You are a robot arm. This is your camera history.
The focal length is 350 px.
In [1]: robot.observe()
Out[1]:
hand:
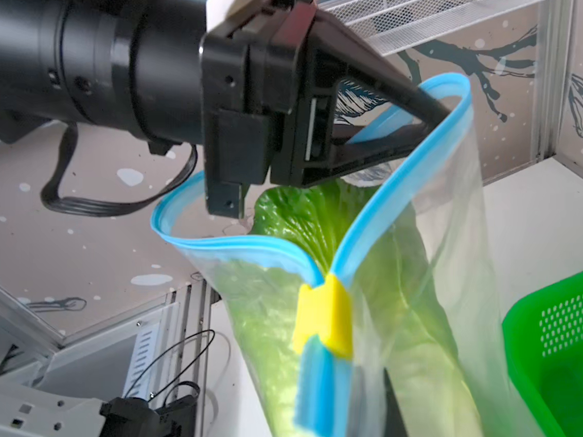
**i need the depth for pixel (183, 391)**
Roughly 22.8 inches.

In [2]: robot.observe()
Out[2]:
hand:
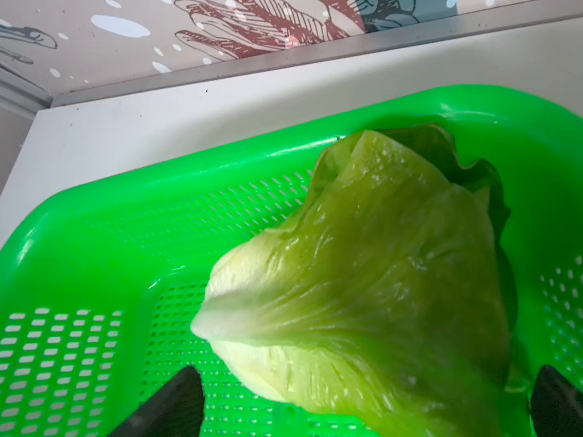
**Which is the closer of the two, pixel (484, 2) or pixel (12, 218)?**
Looks like pixel (484, 2).

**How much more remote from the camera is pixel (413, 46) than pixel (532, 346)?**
My estimate is 4.5 inches.

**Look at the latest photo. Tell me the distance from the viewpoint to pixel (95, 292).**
That's 12.3 inches.

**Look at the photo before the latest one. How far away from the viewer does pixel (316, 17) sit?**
Approximately 5.5 inches.

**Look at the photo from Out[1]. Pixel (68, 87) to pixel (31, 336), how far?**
The distance is about 28.5 inches.

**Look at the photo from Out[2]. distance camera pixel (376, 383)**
Around 4.8 inches.

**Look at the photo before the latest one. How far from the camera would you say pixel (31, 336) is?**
Around 28.9 inches.

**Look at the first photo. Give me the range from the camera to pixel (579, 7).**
Maybe 18.3 inches.

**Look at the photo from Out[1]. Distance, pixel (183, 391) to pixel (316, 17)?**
They're about 22.1 inches apart.

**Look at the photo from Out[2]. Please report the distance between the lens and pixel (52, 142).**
Looks like 20.9 inches.

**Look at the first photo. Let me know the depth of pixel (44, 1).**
It's roughly 5.6 inches from the lens.

